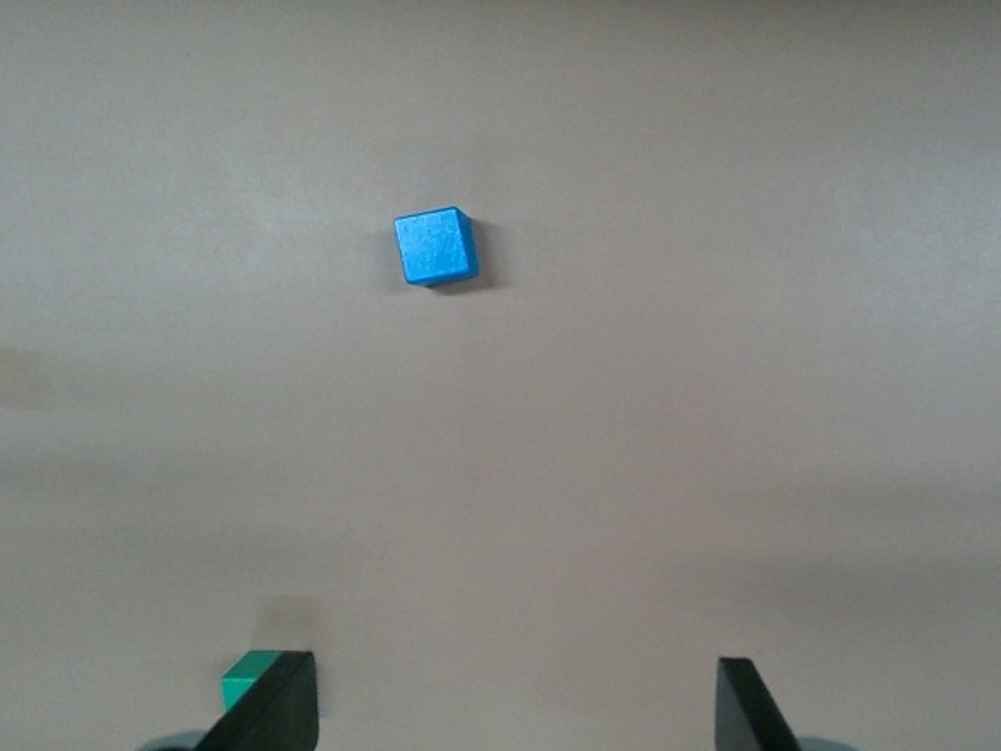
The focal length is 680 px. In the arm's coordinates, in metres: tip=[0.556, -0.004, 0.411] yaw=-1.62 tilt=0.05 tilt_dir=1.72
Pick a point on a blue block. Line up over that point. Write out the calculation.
Blue block: at (436, 238)
Spot straight below the gripper: (575, 435)
Gap right in the picture ~ -0.101 m
Gap up in the picture ~ 0.154 m
Picture right, in the arm's axes = (cos(yaw), sin(yaw)) = (cos(-1.62), sin(-1.62)) = (-0.049, -0.999)
Picture up, in the arm's axes = (-sin(yaw), cos(yaw)) = (0.999, -0.049)
Move = gap right * picture right + gap up * picture up = -0.101 * (-0.049, -0.999) + 0.154 * (0.999, -0.049) = (0.159, 0.093) m
New position = tip + move = (0.556, -0.004) + (0.159, 0.093) = (0.715, 0.089) m
Length of the move = sqrt(0.159**2 + 0.093**2) = 0.184 m
Lined up already (within 0.02 m)? 0.184 >= 0.02, so no
